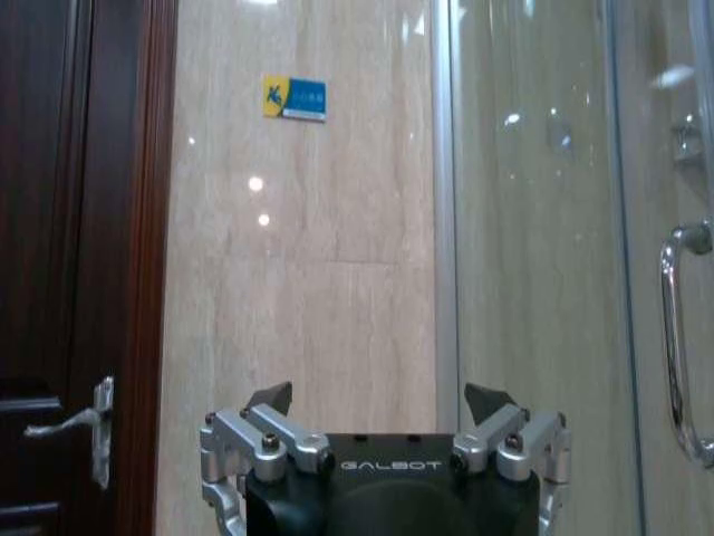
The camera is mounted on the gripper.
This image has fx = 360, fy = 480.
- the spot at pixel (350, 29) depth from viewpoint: 89 cm
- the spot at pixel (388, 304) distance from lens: 83 cm
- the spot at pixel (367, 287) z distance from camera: 83 cm
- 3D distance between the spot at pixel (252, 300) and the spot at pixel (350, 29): 54 cm
